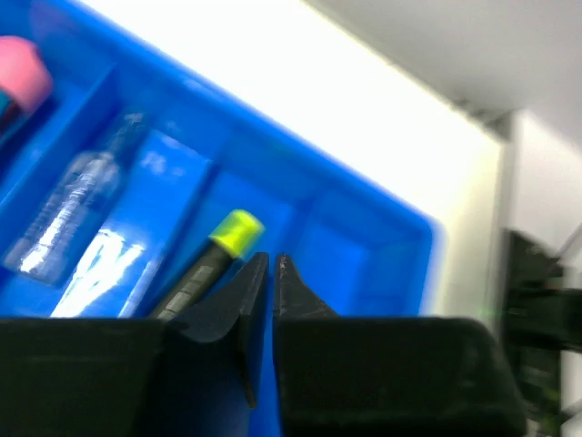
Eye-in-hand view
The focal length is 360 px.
The gap between the jaw tips and the pink tube seen at (x=24, y=77) is about 211 mm.
The straight-line distance between the gripper tips and the yellow-ended highlighter seen at (x=210, y=263) is 127 mm.
